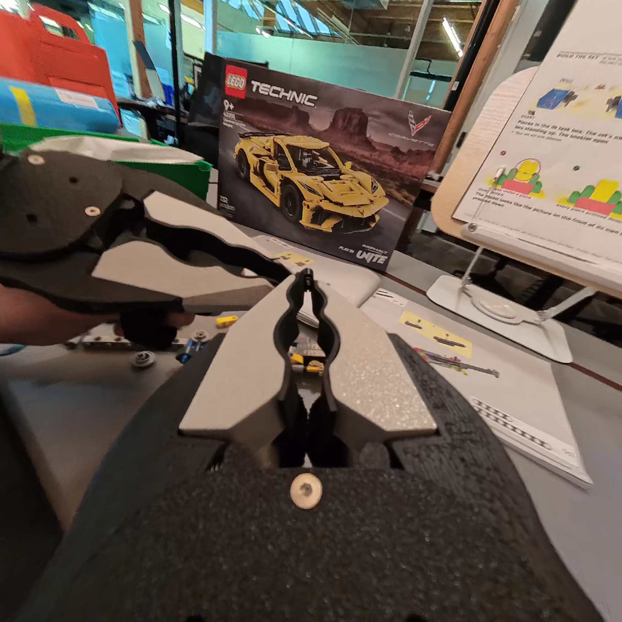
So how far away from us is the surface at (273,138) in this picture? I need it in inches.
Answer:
18.4 in
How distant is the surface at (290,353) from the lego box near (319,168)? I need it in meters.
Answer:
0.366 m
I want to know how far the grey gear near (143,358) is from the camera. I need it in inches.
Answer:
9.2 in
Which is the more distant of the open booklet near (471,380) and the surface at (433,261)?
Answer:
The surface at (433,261)
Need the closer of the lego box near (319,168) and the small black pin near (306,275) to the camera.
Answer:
The small black pin
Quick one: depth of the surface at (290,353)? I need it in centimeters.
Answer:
25.3 cm
